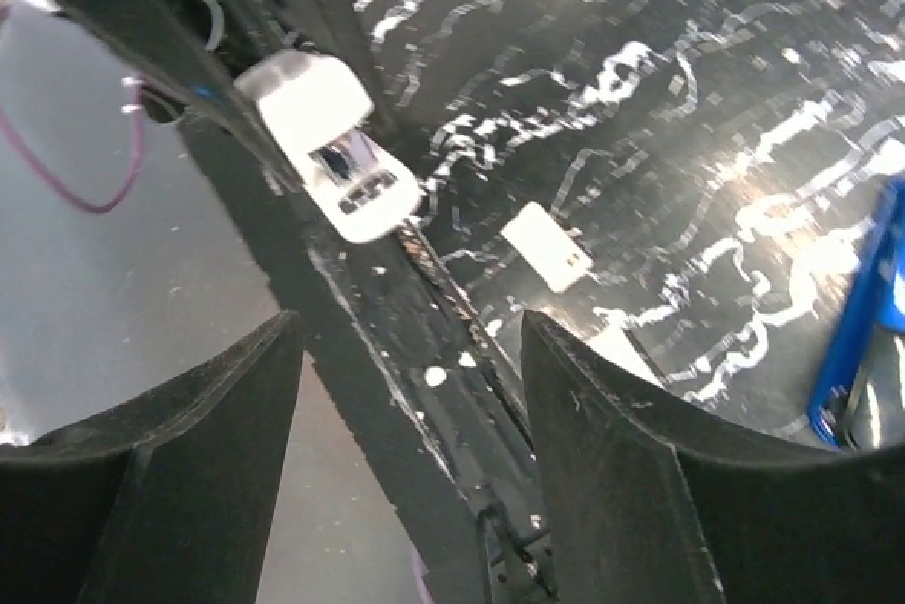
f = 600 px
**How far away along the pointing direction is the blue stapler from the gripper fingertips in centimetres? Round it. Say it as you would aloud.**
four centimetres

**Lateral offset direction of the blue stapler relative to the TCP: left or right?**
right

